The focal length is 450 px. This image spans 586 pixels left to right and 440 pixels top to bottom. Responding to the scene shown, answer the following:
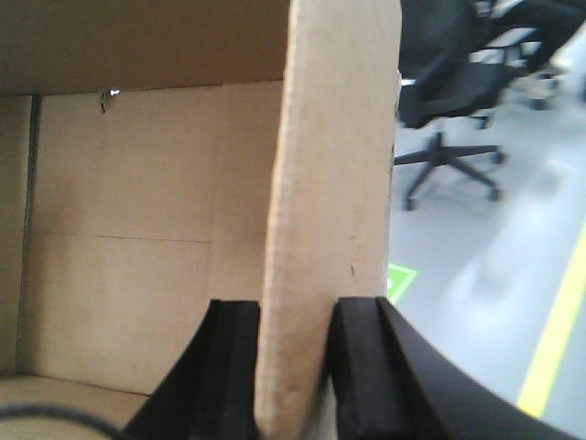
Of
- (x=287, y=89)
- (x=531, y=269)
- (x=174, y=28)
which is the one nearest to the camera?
(x=287, y=89)

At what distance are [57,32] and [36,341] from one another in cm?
26.8

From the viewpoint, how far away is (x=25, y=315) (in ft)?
1.340

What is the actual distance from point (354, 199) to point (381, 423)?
0.074 meters

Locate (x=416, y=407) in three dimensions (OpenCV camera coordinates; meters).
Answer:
(0.019, 0.032, 0.072)

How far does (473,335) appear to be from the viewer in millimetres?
1249

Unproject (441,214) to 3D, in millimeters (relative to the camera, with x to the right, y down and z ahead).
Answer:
(572, 41, 1751)

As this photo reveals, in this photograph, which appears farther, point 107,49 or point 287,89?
point 107,49

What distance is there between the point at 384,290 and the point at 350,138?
12.7 centimetres

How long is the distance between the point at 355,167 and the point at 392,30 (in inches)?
3.28

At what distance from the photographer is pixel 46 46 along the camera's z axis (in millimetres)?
306

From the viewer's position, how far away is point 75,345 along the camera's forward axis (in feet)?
1.274

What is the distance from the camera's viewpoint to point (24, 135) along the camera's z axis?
1.384 ft

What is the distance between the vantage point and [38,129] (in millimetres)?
419

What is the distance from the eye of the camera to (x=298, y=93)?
3.71 inches

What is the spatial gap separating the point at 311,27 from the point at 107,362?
14.14 inches

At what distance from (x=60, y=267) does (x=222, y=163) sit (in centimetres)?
17.7

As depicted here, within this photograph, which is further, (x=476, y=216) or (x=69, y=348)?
(x=476, y=216)

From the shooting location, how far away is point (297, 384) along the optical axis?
85 mm

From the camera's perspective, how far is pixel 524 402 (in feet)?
3.517

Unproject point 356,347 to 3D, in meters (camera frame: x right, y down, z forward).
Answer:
(0.013, 0.028, 0.090)

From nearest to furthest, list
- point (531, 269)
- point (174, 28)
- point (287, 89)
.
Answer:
point (287, 89), point (174, 28), point (531, 269)

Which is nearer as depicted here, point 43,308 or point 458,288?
point 43,308
